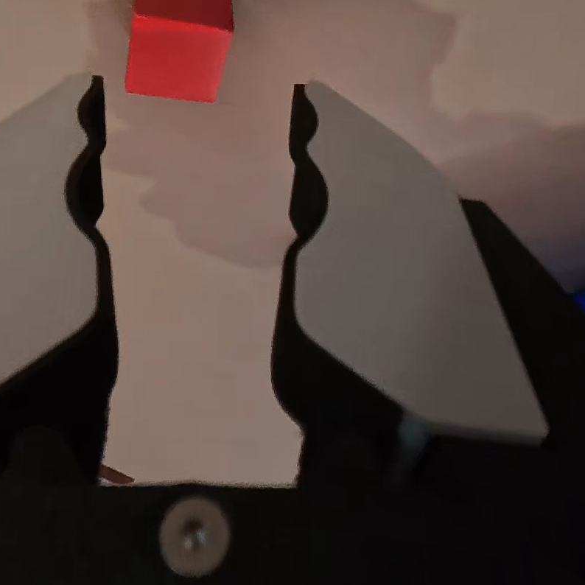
What's the spatial distance between pixel (103, 366) and pixel (296, 54)?
[1] 8.7 cm [2] 5.9 cm [3] 18.6 cm [4] 12.7 cm
-> 4
How far does pixel (369, 265) sit from pixel (200, 144)?
[1] 8.3 cm [2] 13.2 cm [3] 3.3 cm [4] 5.2 cm
-> 2
How much is the distance from pixel (176, 418) to pixel (392, 180)?
[1] 34.5 cm [2] 24.0 cm [3] 16.8 cm
-> 1
Report the depth value at pixel (200, 144).
[1] 29.5 cm [2] 20.0 cm [3] 43.4 cm [4] 13.6 cm
-> 2
